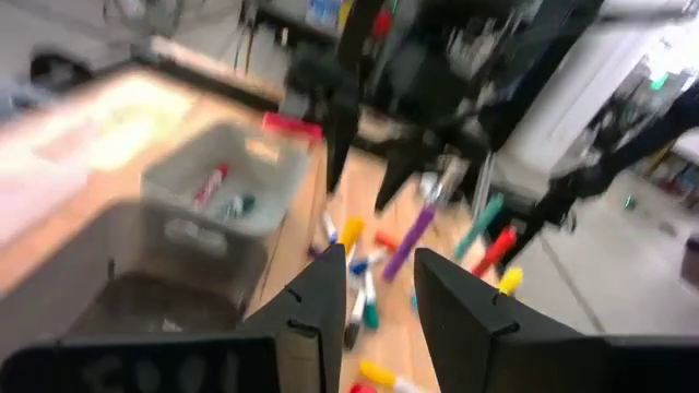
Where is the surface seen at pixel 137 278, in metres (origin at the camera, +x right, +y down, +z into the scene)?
(-0.178, 0.065, 0.291)

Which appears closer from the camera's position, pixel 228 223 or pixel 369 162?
pixel 228 223

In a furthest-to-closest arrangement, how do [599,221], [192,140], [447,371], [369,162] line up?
[599,221] → [369,162] → [192,140] → [447,371]

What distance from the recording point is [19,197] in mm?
303

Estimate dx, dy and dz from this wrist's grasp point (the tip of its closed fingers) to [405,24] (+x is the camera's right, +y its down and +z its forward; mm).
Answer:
(28, -146, 144)

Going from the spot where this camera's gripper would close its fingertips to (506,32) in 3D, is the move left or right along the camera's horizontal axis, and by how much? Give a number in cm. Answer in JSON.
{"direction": "right", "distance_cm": 8.8}

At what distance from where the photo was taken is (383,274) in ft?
1.374

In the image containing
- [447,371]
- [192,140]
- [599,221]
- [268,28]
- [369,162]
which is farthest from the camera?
[599,221]

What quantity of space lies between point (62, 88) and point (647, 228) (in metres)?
4.239

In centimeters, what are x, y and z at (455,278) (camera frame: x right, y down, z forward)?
(2.4, 1.8, 8.2)

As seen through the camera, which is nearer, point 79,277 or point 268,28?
point 79,277

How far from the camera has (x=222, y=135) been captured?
0.471 metres

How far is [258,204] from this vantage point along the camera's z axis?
45.8 centimetres

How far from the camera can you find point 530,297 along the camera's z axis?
1.858 meters

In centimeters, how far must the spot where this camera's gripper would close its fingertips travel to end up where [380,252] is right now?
37.1

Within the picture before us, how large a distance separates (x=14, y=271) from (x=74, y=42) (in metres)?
2.460

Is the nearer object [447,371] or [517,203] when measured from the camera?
[447,371]

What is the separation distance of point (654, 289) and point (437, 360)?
326.0 centimetres

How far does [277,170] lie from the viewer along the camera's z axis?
48.6cm

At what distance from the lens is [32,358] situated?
1.40 inches

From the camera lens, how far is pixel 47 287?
0.797 feet

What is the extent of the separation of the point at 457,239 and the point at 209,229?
420mm

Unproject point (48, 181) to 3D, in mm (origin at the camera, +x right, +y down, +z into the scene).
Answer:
(-282, -17, 324)

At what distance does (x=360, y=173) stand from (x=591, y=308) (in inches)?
80.25

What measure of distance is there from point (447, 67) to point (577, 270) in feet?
8.189

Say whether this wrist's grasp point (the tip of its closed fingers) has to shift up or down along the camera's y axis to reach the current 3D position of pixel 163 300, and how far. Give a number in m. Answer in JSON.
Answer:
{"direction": "down", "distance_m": 0.063}

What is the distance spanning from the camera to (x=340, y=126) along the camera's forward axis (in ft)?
0.897
